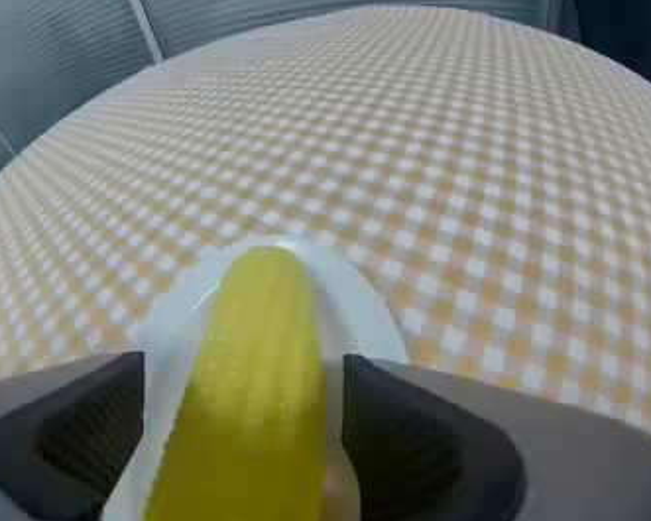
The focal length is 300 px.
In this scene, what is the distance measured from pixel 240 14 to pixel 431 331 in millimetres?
806

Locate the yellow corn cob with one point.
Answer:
(242,498)

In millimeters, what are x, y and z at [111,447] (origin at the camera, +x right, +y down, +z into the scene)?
(-57, 58, 66)

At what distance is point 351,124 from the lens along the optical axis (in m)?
0.24

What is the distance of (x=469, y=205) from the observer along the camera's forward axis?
181mm

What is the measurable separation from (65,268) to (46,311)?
0.123 ft

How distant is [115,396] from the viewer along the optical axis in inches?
2.65

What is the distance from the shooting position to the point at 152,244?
17.5cm

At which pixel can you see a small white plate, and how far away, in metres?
(360, 299), 0.134 metres

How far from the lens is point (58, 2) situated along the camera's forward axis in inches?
16.82

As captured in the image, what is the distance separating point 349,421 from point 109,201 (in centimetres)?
24.3

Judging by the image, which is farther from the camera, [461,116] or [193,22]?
[193,22]

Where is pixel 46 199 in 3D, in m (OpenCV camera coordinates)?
(-0.287, -0.056, 0.217)

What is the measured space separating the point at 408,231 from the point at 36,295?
0.25m

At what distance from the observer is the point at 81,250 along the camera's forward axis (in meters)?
0.17

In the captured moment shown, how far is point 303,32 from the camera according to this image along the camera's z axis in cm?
45.1

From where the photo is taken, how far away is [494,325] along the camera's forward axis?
139 mm

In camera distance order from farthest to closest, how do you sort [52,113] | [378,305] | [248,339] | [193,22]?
[52,113] → [193,22] → [378,305] → [248,339]

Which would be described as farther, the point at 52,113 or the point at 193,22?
the point at 52,113

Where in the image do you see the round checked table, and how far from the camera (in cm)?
(490,203), 18.1 cm
